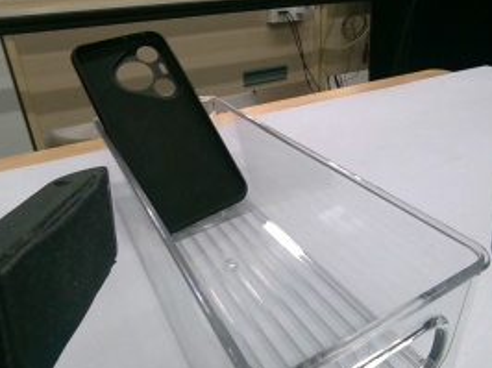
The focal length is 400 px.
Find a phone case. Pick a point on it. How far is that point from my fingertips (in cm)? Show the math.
Where the fingertips would meet: pixel (294, 183), depth ≈ 11.4 cm
Phone case: pixel (159, 128), depth ≈ 31.1 cm
Ahead = object depth - fingertip depth = 31.1 - 11.4 = 19.7 cm
Right of the fingertips ≈ -8.7 cm
Down from the fingertips ≈ -3.0 cm
Distance = sqrt(ahead^2 + right^2 + down^2) = sqrt(19.7^2 + (-8.7)^2 + (-3.0)^2) = 21.7 cm
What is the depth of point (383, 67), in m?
1.607
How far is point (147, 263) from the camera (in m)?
0.243
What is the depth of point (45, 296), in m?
0.066
